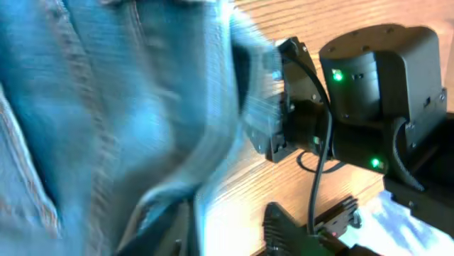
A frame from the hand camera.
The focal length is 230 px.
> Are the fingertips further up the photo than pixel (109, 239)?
yes
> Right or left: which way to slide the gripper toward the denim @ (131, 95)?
left
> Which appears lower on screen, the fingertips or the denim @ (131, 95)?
the fingertips
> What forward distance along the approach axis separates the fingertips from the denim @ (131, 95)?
19.1 cm
